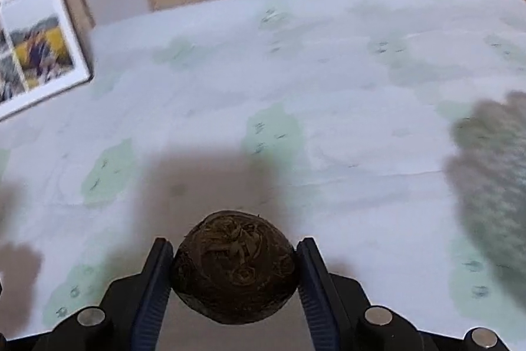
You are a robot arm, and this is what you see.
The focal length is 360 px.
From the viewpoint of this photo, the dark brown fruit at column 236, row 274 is 10 cm away.
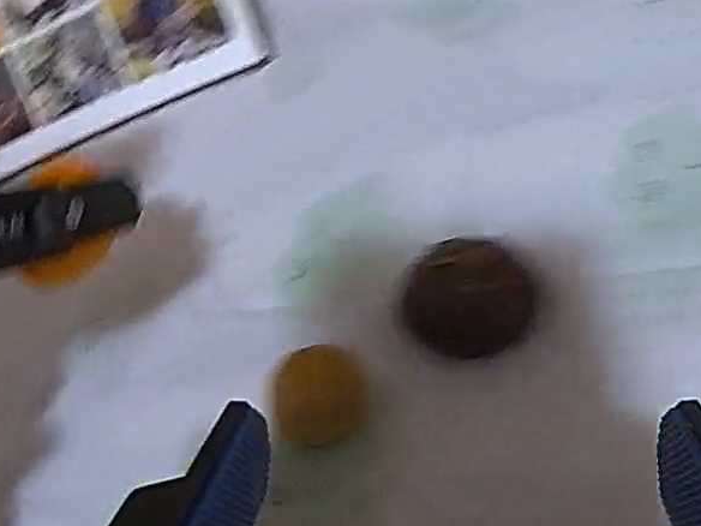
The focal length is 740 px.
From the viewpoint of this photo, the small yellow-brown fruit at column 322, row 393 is 19 cm away.
